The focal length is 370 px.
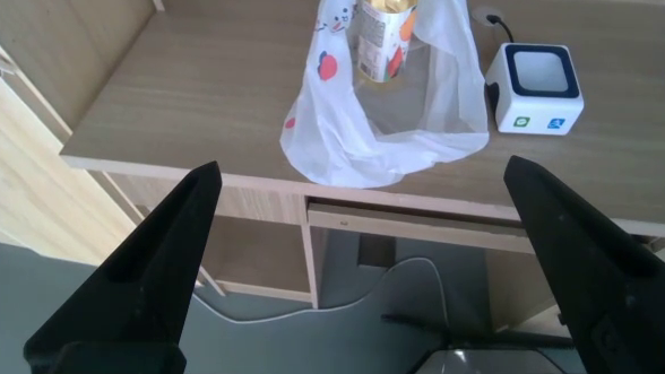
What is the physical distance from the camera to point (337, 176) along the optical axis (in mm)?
410

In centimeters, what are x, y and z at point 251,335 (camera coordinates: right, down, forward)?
(-23.0, 42.1, 106.0)

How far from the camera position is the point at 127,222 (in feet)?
2.447

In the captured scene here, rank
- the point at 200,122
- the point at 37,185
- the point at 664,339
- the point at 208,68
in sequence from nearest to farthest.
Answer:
the point at 664,339 < the point at 200,122 < the point at 208,68 < the point at 37,185

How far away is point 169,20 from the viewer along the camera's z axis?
2.160ft

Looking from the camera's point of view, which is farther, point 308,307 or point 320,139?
point 308,307

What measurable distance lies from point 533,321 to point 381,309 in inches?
15.39

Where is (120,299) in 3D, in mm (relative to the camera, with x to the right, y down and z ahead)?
(-44, 23, 76)

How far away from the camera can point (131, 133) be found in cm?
50.9

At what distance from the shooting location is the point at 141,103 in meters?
0.542

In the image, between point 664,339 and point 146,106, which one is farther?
point 146,106

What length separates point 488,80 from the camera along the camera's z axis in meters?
0.557

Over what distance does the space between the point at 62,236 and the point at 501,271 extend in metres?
1.159

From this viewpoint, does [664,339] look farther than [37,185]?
No

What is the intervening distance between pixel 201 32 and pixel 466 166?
0.488 metres

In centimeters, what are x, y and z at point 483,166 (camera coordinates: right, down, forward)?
(19.5, -2.6, 49.3)

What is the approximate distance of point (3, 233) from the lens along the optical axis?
1.021 m

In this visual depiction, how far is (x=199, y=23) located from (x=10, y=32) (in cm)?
28.5

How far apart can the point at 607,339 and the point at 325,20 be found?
14.85 inches

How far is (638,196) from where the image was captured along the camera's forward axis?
0.475 m

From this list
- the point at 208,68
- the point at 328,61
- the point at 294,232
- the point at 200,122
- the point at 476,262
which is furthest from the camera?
the point at 476,262

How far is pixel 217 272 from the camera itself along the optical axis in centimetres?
102.6

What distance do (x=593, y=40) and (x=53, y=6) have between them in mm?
833
